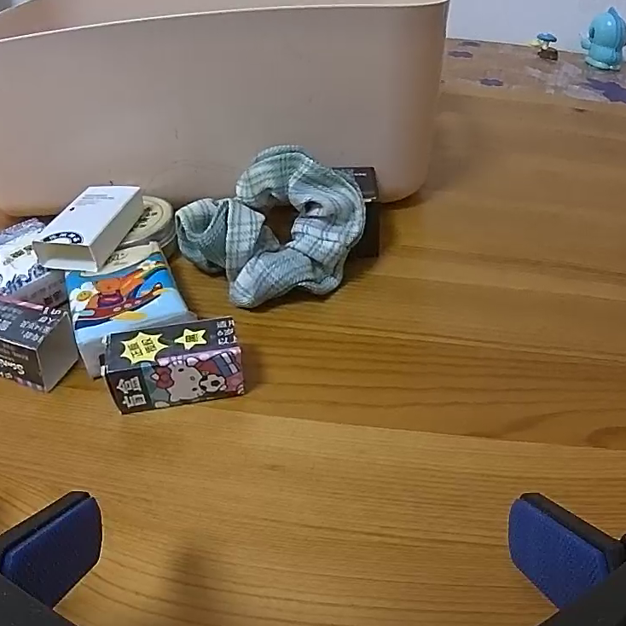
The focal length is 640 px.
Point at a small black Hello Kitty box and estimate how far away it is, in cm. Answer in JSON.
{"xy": [175, 367], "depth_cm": 22.8}
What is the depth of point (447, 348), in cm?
26.3
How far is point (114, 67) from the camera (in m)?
0.280
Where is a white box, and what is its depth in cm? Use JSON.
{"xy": [88, 226], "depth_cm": 27.7}
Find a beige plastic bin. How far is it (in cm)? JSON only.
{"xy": [199, 85], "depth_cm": 28.9}
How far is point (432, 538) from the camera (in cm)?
19.4
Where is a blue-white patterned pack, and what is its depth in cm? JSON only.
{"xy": [7, 256], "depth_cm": 29.0}
